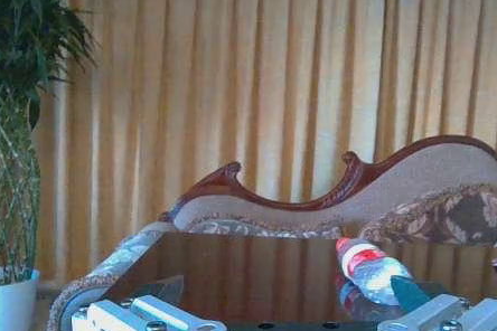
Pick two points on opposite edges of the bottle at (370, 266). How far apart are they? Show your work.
Physical size ≈ 6.5 cm
Opposite edges: (357, 286), (381, 251)
Apparent size = √((381 - 357)² + (286 - 251)²) = 42 px
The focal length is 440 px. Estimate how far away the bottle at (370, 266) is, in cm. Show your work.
Distance from the camera = focal length × physical size / apparent size = 440 × 6.5 / 42 = 68.1 cm
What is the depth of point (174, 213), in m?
2.111
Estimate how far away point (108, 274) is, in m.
1.276
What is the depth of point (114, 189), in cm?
261.7
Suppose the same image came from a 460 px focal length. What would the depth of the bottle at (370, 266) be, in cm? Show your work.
Distance from the camera = focal length × physical size / apparent size = 460 × 6.5 / 42 = 71.2 cm
